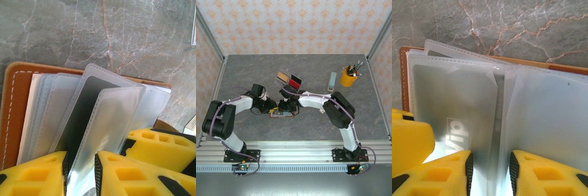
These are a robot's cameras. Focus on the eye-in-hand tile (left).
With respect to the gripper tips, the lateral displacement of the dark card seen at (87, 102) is 0.3 cm to the right.
